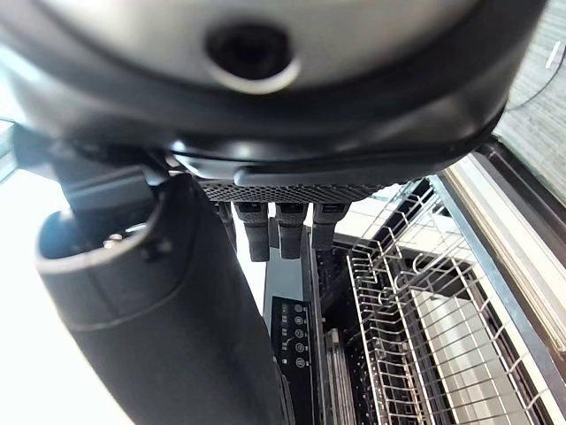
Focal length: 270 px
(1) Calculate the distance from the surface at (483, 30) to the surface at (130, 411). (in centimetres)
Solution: Approximately 10 centimeters.
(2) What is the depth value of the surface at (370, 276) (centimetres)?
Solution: The surface at (370, 276) sits about 57 centimeters away.
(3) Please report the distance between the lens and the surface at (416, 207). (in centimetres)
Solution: Roughly 55 centimeters.
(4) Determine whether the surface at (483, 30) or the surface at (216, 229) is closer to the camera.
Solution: Going with the surface at (483, 30).
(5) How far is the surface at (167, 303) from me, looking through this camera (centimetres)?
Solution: It's 5 centimeters away.
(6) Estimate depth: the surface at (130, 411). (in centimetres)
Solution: About 6 centimeters from the camera.
